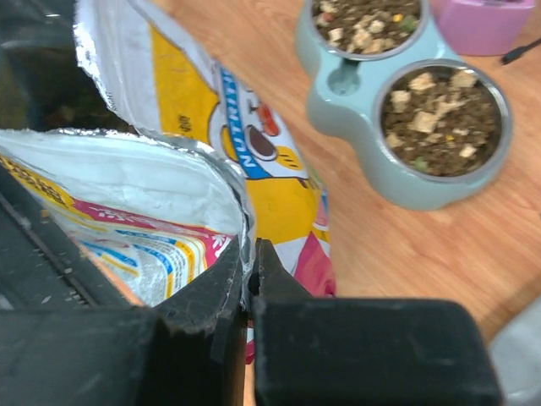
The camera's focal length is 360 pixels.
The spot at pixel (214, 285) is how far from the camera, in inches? 3.7
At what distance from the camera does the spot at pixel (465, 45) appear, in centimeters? 41.4
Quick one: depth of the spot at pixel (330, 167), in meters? 0.412
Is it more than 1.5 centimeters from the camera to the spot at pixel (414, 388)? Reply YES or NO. YES.
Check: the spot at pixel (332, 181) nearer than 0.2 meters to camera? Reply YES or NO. NO.
